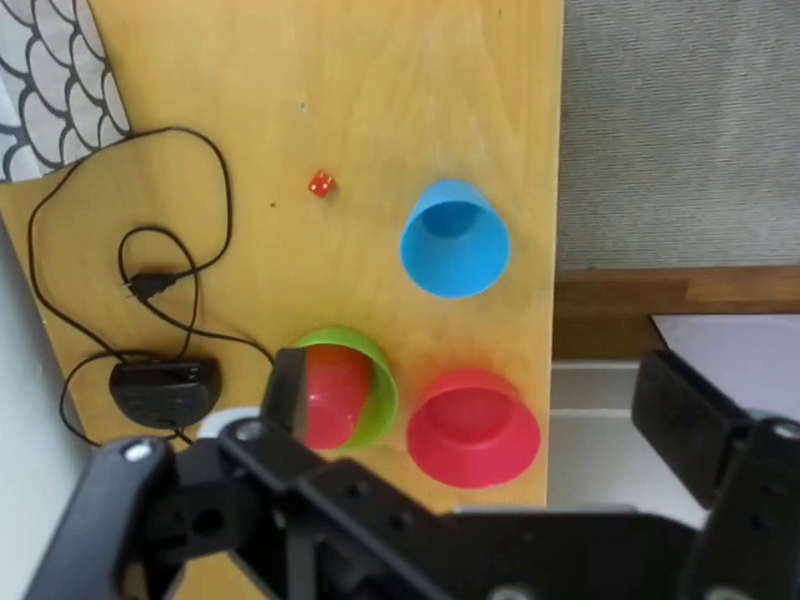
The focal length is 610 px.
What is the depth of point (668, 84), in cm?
110.5
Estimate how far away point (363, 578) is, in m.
0.081
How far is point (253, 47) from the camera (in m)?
0.457
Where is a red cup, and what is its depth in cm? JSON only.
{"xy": [472, 426], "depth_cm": 59.8}
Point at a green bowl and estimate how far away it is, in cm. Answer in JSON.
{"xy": [379, 409], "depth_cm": 57.9}
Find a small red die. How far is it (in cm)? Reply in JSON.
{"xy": [320, 186], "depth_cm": 49.4}
